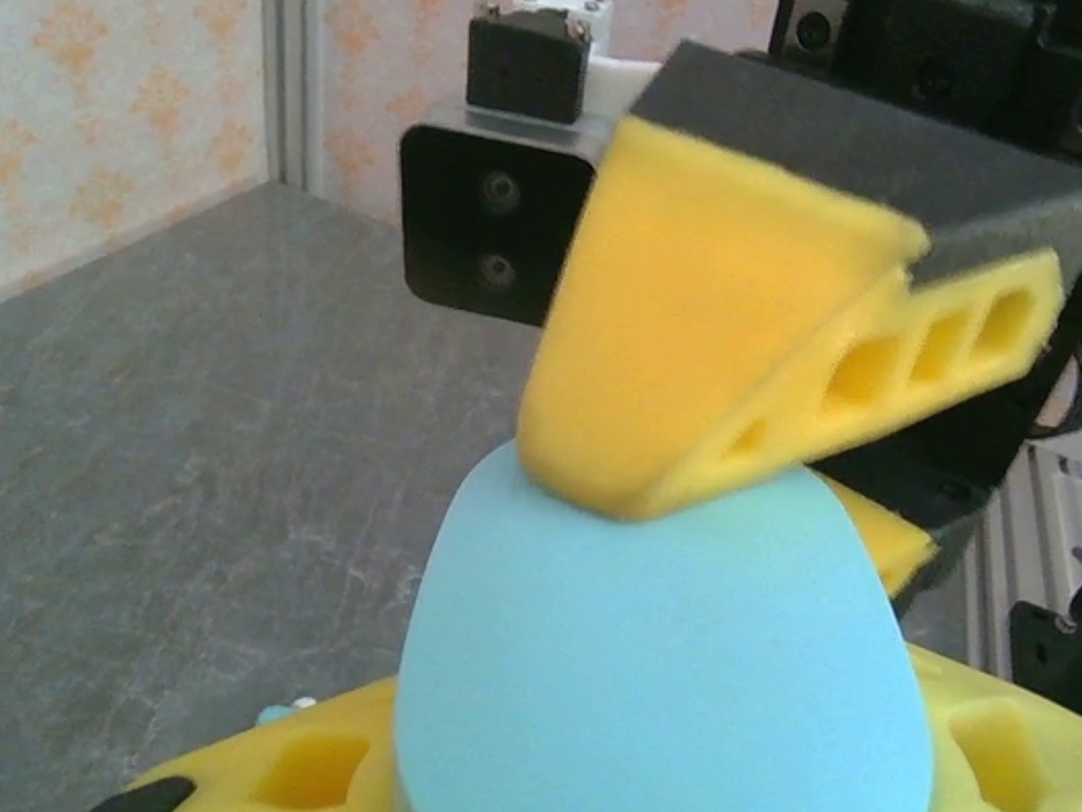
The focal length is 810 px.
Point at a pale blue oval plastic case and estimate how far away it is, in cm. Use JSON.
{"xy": [677, 692], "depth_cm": 5.6}
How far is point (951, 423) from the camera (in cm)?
13.8
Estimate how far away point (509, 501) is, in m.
0.07
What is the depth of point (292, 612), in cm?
43.2
